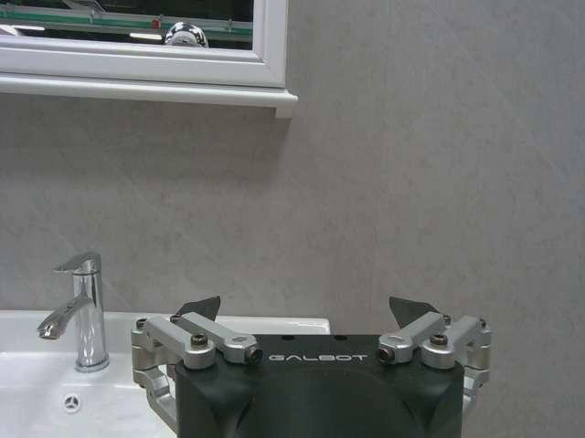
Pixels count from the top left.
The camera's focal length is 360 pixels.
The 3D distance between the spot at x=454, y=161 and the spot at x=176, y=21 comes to 20.3in.
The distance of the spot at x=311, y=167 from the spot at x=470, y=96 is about 12.3in.
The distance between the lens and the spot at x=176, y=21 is 20.1in.
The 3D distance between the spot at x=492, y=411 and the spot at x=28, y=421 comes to 32.1in.
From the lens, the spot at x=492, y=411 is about 27.8in away.
